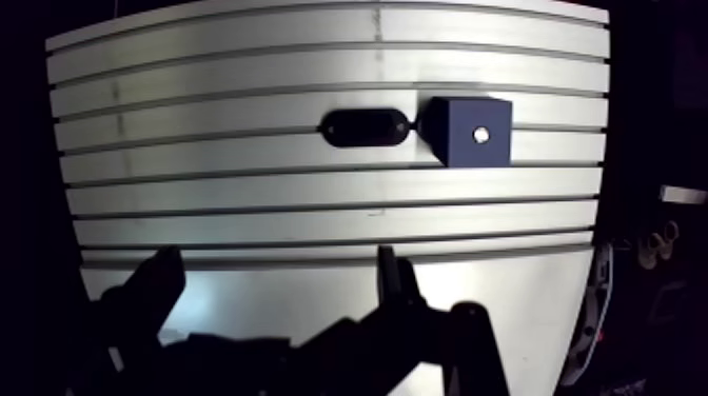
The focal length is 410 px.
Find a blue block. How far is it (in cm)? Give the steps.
Position in the image: (460, 120)
Edges: (464, 167), (465, 98)
Apparent size = √((465 − 464)² + (167 − 98)²) = 69 px
True size ≈ 7.4 cm
Distance = focal length × true size ÷ apparent size = 410 × 7.4 ÷ 69 = 44.0 cm
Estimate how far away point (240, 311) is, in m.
0.55
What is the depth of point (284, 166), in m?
0.50
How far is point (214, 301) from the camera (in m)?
0.54
